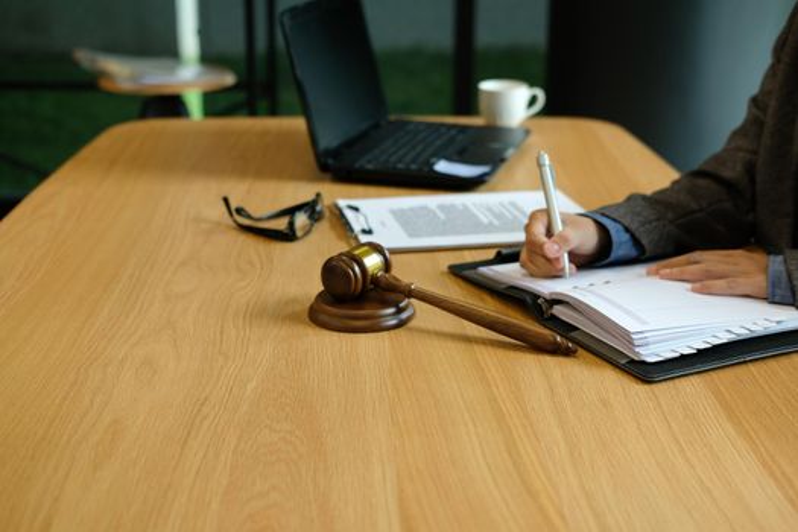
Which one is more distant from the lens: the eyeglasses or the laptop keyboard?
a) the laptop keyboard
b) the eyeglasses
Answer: a
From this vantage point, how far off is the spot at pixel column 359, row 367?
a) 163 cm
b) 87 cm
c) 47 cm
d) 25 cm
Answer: a
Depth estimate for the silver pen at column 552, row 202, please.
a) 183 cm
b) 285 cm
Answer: a
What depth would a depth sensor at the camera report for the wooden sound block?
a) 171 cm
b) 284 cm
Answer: a
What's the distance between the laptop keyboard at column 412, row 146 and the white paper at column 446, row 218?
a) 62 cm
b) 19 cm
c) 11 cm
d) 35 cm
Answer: d
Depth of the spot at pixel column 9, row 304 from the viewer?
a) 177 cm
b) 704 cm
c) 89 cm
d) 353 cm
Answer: a
